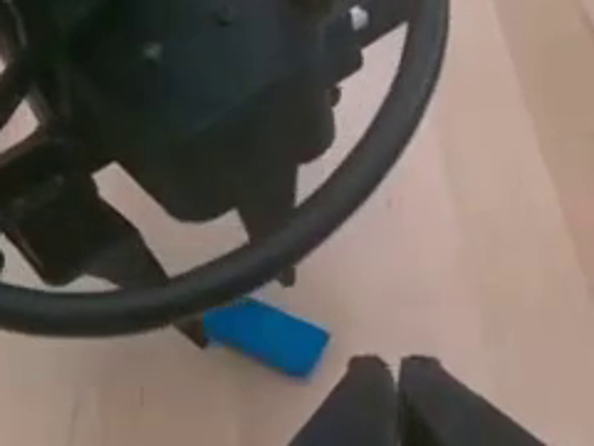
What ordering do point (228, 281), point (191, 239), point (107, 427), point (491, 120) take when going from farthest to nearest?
1. point (491, 120)
2. point (191, 239)
3. point (107, 427)
4. point (228, 281)

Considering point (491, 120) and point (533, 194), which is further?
point (491, 120)

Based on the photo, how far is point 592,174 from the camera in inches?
13.97

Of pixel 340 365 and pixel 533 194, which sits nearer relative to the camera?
pixel 340 365

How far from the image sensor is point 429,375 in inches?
3.90

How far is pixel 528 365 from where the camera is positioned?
29.6cm

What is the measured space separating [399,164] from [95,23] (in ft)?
0.627

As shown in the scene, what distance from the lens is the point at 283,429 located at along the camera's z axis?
27.8 cm

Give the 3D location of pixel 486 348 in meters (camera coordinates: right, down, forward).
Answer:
(0.072, 0.047, 0.300)

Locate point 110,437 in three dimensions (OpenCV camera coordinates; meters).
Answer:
(-0.064, 0.074, 0.275)

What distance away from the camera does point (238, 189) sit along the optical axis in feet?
0.649

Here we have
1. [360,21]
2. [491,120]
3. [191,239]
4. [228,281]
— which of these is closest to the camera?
[228,281]

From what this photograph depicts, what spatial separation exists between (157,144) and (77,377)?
0.139 meters

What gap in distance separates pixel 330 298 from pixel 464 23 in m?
0.183

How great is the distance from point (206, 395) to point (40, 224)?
0.096 metres

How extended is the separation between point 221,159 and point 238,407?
0.410 ft

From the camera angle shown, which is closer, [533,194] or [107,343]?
[107,343]

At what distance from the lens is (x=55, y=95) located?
0.684 ft

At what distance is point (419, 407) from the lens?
0.089 meters

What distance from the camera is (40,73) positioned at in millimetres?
205

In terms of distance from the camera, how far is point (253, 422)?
28.0cm

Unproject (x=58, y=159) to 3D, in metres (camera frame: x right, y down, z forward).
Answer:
(-0.065, -0.017, 0.222)

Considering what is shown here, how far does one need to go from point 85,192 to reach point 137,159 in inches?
1.78
